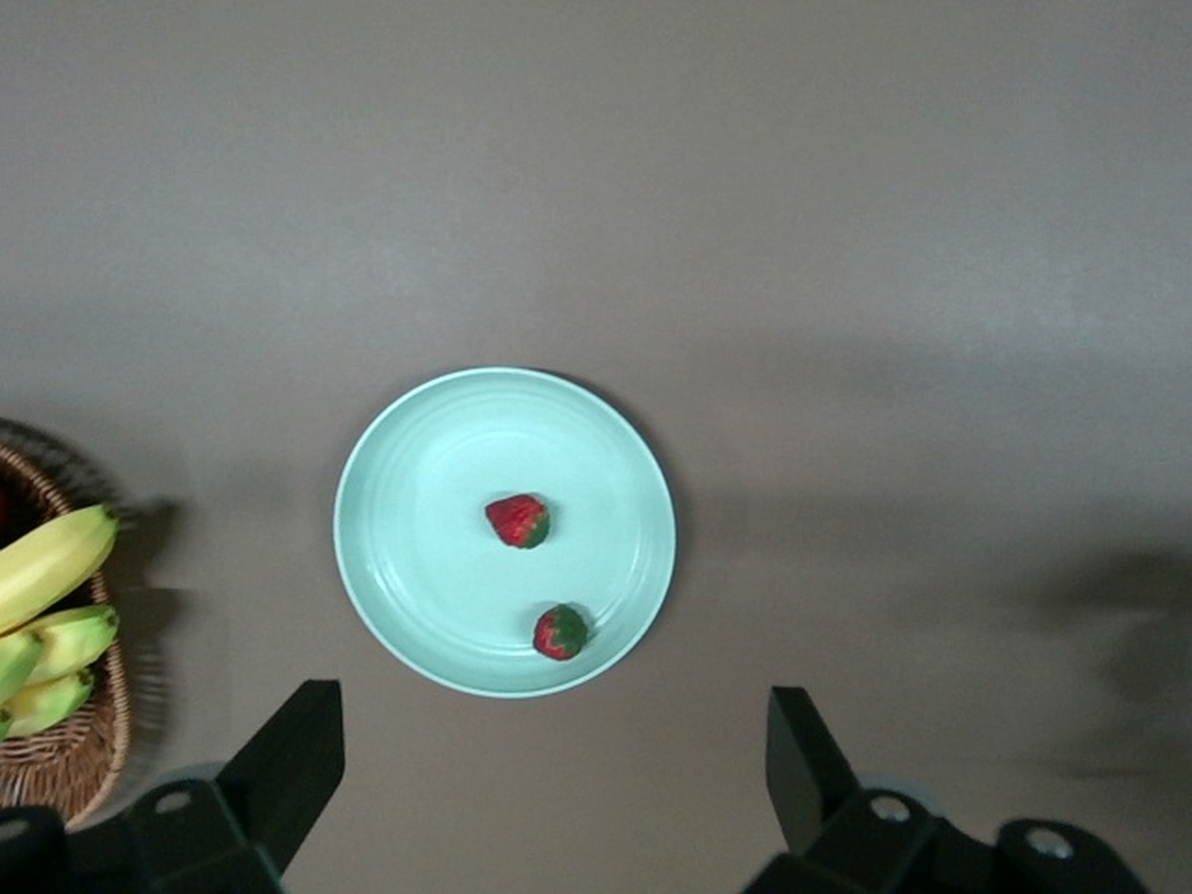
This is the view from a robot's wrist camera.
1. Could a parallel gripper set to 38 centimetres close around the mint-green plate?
Yep
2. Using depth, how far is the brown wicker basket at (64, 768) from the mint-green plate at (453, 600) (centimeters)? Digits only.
29
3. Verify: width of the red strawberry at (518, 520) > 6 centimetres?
Nope
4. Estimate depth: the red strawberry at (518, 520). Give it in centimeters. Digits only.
41
